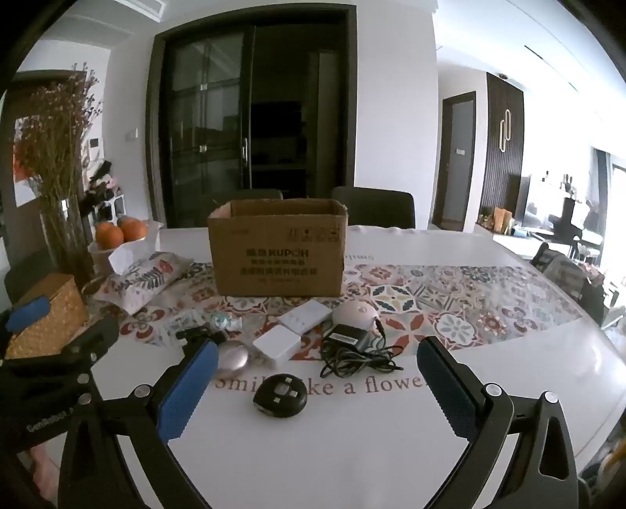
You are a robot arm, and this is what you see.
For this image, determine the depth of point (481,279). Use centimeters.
50.9
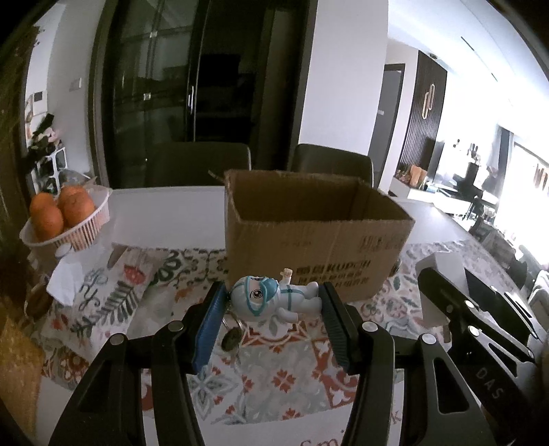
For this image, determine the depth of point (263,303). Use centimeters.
10.1
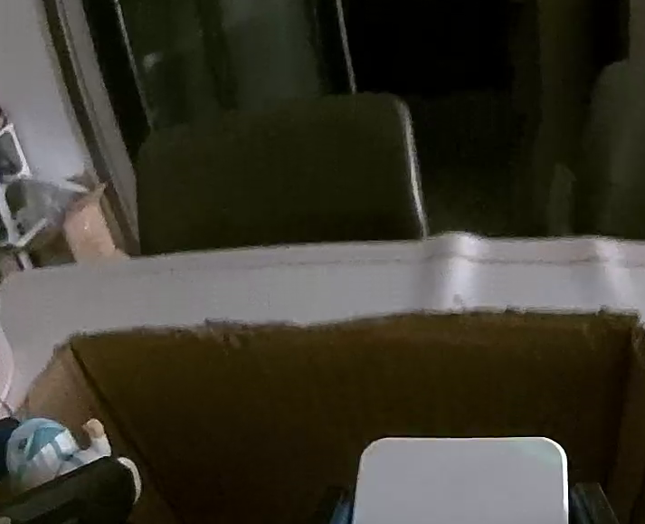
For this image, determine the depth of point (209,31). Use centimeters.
146.3
